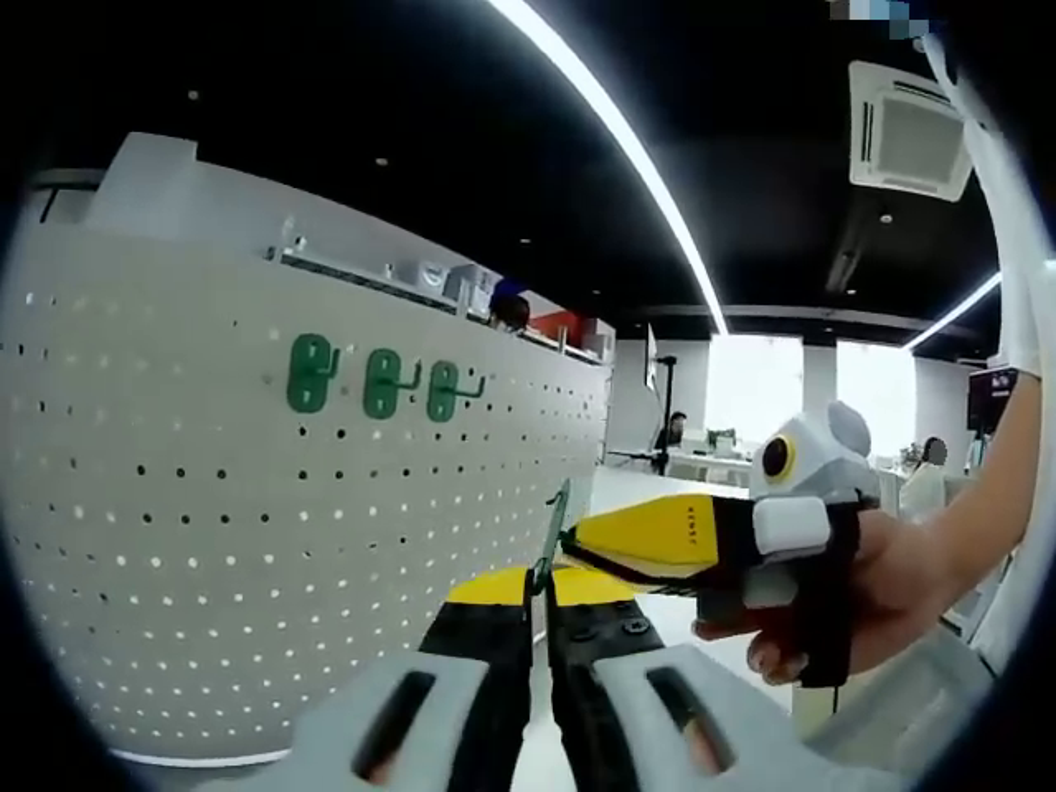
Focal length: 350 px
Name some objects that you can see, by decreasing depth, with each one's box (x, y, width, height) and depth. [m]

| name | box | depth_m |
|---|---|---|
| white desk | [606, 447, 146, 27] | 3.334 |
| white desk | [667, 447, 85, 40] | 3.319 |

